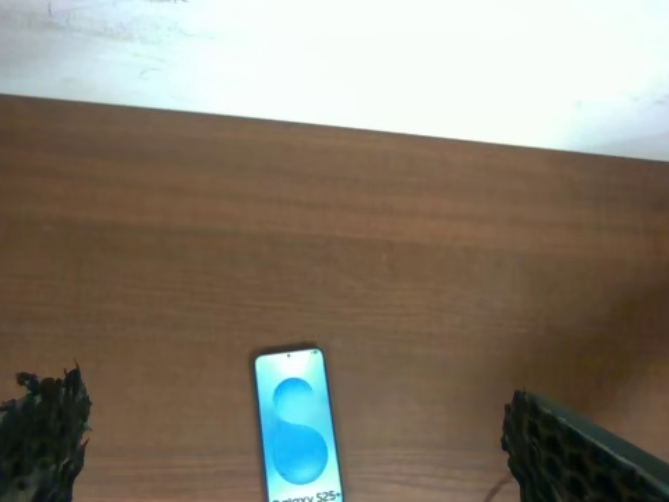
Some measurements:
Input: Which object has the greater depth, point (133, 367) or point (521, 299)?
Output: Point (521, 299)
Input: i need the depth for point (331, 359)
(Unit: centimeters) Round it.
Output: 49 centimeters
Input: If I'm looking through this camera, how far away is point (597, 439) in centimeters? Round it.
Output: 8 centimeters
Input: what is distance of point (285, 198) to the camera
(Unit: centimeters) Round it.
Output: 53 centimeters
